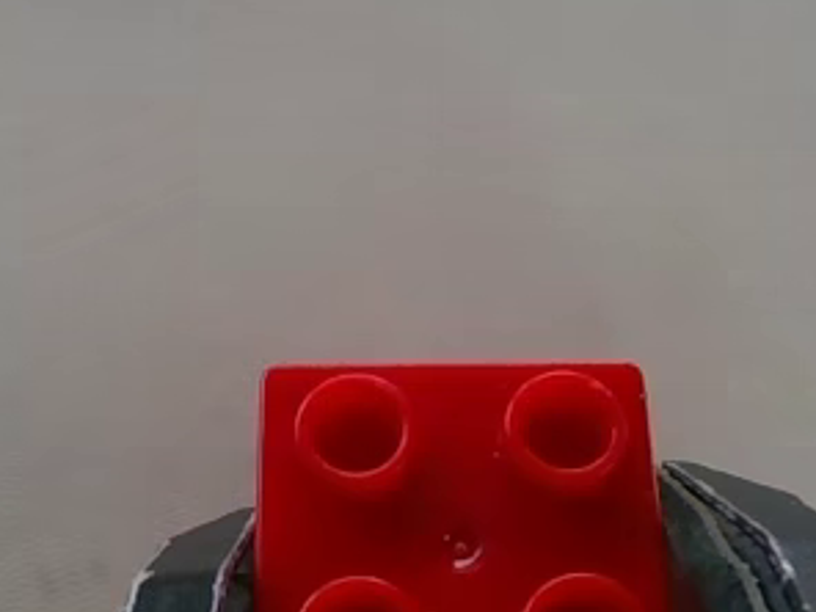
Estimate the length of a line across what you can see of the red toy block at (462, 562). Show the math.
Actual span ~ 3.1 cm
Opposite edges: (255, 567), (666, 559)
Span in pixels = sqrt((666 - 255)**2 + (567 - 559)**2) = 411 px
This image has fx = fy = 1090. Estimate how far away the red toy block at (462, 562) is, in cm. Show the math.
Depth = focal length * actual span / span in pixels = 1090 * 3.1 / 411 = 8.2 cm
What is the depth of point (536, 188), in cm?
13.4
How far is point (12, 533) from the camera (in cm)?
11.1
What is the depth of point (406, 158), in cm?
13.3
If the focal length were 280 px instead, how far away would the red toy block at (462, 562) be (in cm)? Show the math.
Depth = focal length * actual span / span in pixels = 280 * 3.1 / 411 = 2.1 cm
